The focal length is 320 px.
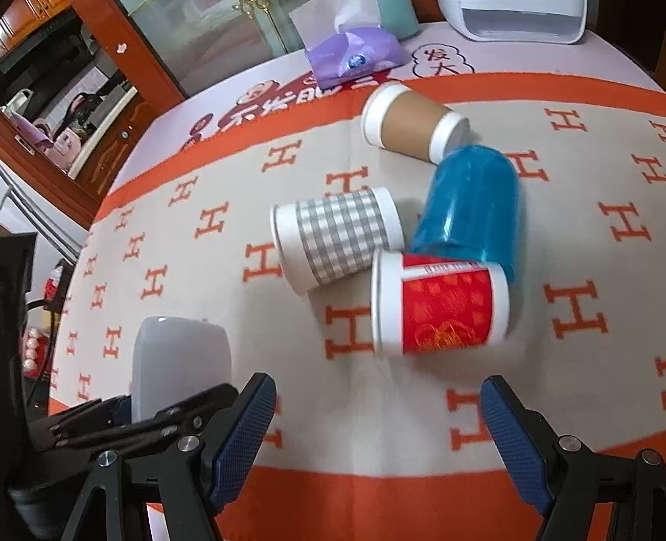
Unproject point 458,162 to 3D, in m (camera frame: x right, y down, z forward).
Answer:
(0.092, -0.084, 0.215)

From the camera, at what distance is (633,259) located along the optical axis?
7.03 inches

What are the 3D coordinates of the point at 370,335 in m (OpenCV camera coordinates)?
(0.029, 0.050, 0.237)

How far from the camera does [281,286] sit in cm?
29.0

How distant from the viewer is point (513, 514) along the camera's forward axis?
5.38 inches

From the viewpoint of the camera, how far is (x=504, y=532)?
0.132 metres

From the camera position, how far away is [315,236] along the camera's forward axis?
219 millimetres

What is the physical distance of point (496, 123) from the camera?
0.298 m

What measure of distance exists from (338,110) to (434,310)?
0.346m

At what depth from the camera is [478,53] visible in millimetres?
389

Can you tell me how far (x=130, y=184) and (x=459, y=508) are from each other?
76.6 cm

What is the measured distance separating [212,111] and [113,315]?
0.450 m

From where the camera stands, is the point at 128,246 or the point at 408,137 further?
the point at 128,246

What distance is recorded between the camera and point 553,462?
2.19 inches

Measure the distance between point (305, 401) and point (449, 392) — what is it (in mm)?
110

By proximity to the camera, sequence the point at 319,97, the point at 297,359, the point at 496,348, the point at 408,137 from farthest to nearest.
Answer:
the point at 319,97 > the point at 408,137 > the point at 297,359 > the point at 496,348

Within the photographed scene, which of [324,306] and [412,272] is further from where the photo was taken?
[324,306]

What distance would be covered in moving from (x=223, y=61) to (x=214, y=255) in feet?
2.127

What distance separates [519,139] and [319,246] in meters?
0.251

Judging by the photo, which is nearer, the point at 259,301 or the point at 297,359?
the point at 297,359

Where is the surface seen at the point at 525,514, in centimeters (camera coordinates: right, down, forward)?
(12.5, 16.5, 13.3)

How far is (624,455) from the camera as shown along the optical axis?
0.119 meters

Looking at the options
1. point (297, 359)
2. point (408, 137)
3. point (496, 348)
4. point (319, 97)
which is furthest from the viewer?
point (319, 97)
